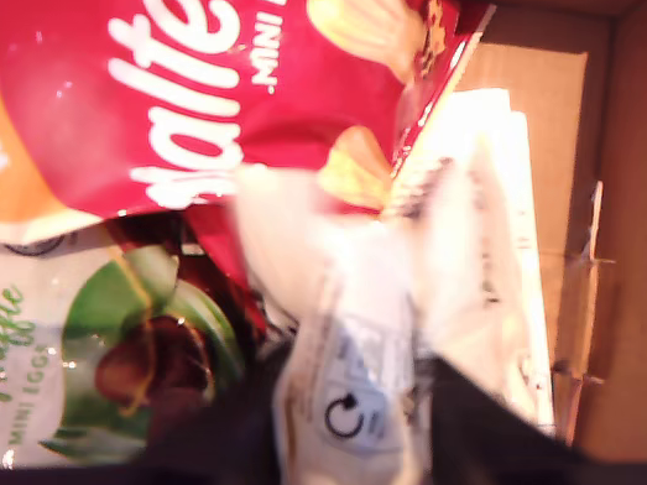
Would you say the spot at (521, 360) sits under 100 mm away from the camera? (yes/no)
no
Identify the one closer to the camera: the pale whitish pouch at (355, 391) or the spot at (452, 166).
The pale whitish pouch at (355, 391) is closest.
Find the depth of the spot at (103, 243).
127 mm.
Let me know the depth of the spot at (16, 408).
Maybe 125 mm.
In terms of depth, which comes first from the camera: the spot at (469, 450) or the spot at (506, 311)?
The nearer one is the spot at (469, 450).
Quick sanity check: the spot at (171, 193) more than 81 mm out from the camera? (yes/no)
yes
